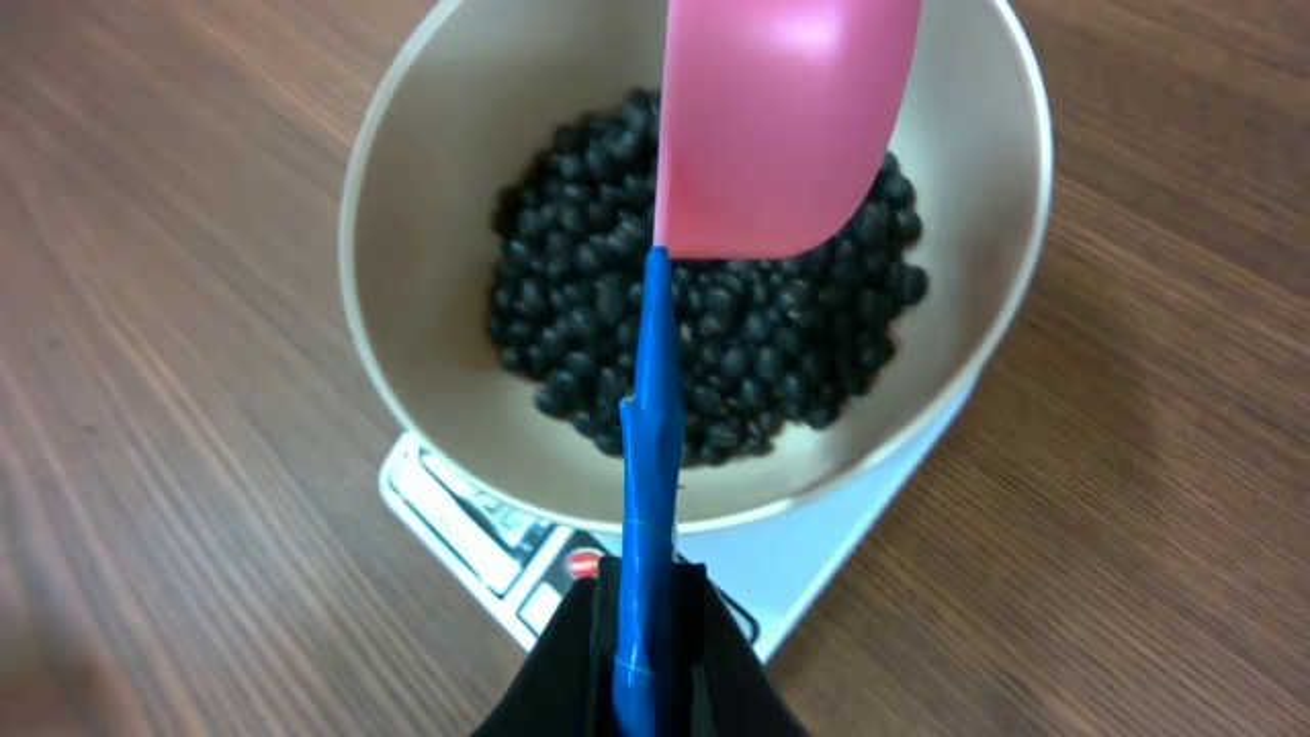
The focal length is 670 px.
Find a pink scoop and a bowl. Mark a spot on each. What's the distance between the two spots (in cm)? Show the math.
Pink scoop: pixel (784, 68), depth ≈ 8.7 cm
Bowl: pixel (512, 64), depth ≈ 20.1 cm
Offset across the image ≈ 7.9 cm
Depth offset = 20.1 − 8.7 = 11.4 cm
Straight-line distance = √(offset across the image² + depth offset²) = √(7.9² + 11.4²) = 13.9 cm
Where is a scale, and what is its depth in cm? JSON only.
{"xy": [516, 555], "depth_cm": 23.2}
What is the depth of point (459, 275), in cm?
20.5
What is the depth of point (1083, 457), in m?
0.206
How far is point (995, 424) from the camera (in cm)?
21.5
